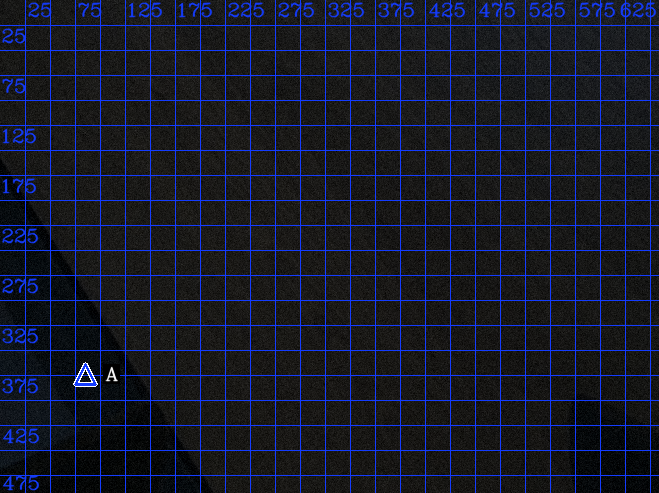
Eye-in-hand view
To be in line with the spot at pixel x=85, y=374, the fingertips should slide 0.210 m to the left.
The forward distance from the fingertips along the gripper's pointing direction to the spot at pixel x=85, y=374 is 0.212 m.
